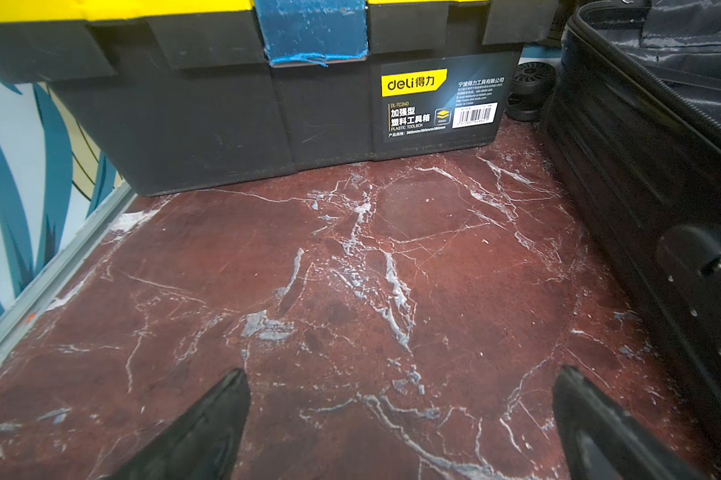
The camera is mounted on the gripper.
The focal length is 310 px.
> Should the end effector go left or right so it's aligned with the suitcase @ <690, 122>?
I'm going with right.
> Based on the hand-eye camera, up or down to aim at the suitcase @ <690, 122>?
In the picture, up.
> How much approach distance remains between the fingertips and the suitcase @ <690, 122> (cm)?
9.0 cm more.
